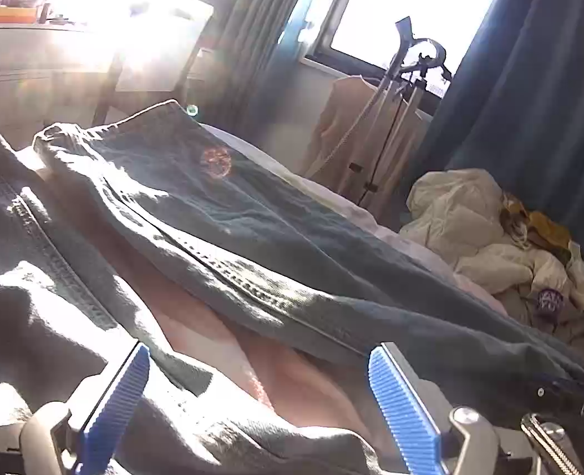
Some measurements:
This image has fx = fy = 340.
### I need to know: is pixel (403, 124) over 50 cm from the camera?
yes

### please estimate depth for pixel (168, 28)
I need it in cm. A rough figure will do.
83

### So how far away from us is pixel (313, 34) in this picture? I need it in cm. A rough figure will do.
140

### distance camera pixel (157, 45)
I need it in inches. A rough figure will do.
33

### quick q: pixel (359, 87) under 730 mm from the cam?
no

